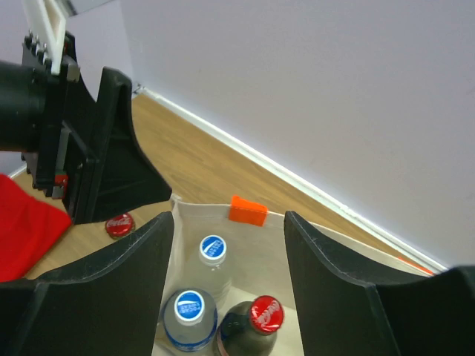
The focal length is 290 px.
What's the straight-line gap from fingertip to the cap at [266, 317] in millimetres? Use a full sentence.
The Euclidean distance from the gripper fingertips to the cap at [266, 317] is 113 millimeters.

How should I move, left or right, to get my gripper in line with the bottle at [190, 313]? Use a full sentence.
The bottle at [190, 313] lies to the gripper's left.

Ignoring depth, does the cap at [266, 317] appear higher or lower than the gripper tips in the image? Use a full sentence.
The cap at [266, 317] is lower in the image.

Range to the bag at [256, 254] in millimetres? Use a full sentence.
The depth of the bag at [256, 254] is 389 millimeters.

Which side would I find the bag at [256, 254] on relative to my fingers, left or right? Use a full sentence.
From the hand's current position, the bag at [256, 254] is to the right.

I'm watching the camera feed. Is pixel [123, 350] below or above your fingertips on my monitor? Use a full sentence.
In the photo, pixel [123, 350] is below the fingertips.

